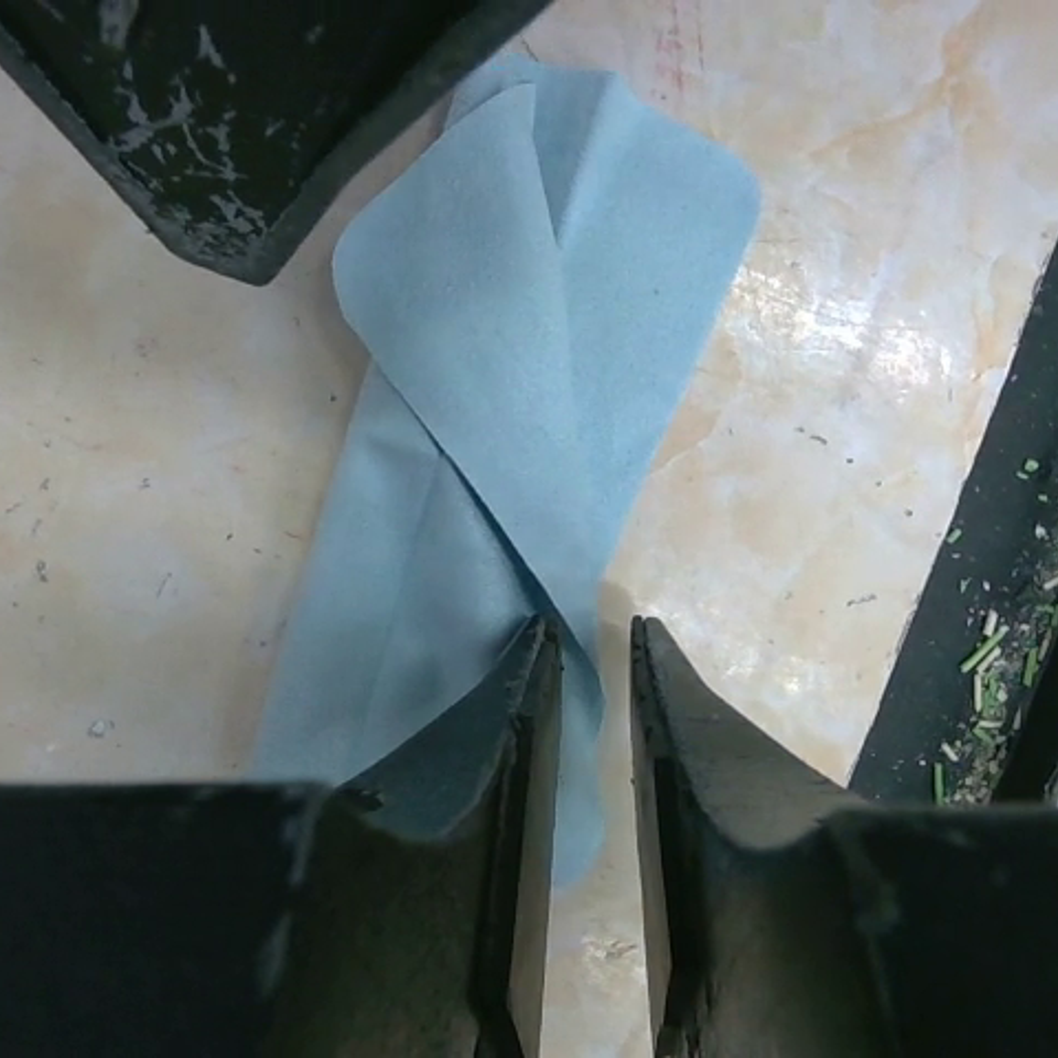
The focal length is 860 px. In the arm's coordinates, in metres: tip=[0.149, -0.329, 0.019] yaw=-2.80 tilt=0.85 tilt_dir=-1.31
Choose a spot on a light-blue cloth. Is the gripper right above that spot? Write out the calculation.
Light-blue cloth: at (532, 285)
Spot straight below the gripper: (594, 636)
Error right in the image ≈ -0.011 m
Error up in the image ≈ 0.060 m
Image right, in the arm's axes = (cos(yaw), sin(yaw)) = (cos(-2.80), sin(-2.80)) = (-0.942, -0.335)
Image up, in the arm's axes = (-sin(yaw), cos(yaw)) = (0.335, -0.942)
Move = error right × image right + error up × image up = -0.011 × (-0.942, -0.335) + 0.060 × (0.335, -0.942) = (0.030, -0.053) m
Target = tip + move = (0.149, -0.329) + (0.030, -0.053) = (0.179, -0.382) m
Distance to move = √(0.030² + (-0.053)²) = 0.061 m
Lined up (within 0.02 m)? 0.061 ≥ 0.02, so no
